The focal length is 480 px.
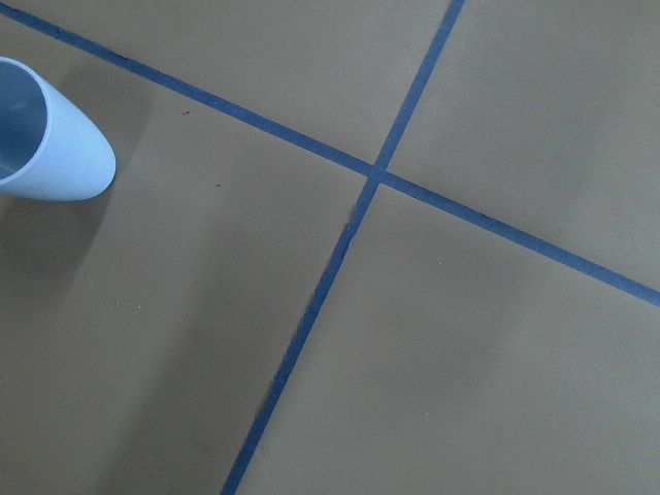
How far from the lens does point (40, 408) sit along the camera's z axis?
36.3 centimetres

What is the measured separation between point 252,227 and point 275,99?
0.341 feet

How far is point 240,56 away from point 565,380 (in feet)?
1.160

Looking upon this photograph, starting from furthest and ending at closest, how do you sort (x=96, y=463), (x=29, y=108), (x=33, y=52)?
(x=33, y=52)
(x=96, y=463)
(x=29, y=108)

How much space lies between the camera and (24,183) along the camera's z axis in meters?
0.283

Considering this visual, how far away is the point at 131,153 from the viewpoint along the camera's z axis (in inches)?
14.92

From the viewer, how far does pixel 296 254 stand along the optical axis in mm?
367

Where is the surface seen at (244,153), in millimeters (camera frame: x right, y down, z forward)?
(-68, -73, 376)

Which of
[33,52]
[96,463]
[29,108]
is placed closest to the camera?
[29,108]

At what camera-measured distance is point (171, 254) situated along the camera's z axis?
37.0 centimetres

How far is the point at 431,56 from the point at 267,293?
0.227 metres

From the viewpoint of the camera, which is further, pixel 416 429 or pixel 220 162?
pixel 220 162

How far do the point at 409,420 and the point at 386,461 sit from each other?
35mm

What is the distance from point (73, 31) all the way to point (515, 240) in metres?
0.392

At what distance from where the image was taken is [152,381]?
36.2cm

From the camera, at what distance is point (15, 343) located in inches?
14.49

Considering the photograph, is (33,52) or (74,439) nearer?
(74,439)

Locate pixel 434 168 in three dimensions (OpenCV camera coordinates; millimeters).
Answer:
(80, -60, 370)

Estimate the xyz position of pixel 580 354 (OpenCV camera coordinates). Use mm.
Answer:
(185, 81, 354)

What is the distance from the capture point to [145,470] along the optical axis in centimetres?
35.7

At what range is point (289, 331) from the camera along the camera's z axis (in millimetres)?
362

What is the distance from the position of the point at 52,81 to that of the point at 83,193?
0.112 metres
